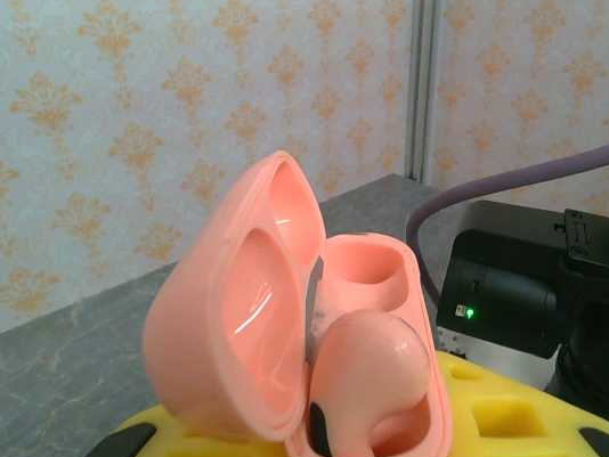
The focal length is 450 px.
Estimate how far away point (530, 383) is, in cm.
28.1
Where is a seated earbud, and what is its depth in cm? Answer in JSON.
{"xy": [371, 374], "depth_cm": 5.5}
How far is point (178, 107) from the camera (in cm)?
52.3
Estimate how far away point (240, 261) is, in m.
0.064
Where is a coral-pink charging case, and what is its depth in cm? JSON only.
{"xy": [224, 326], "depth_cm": 5.3}
